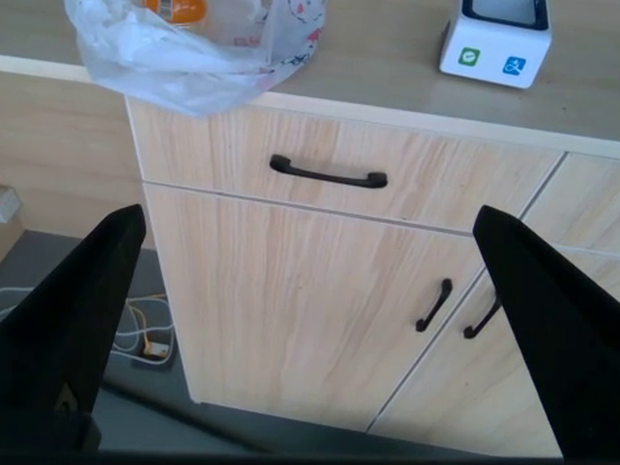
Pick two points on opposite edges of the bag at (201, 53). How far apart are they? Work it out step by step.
Actual span: about 21.0 cm
Edges: (80, 53), (313, 53)
Span in pixels = 313 - 80 = 233 px
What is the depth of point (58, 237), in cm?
139.8
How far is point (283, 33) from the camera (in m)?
0.434
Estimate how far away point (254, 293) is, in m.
0.669
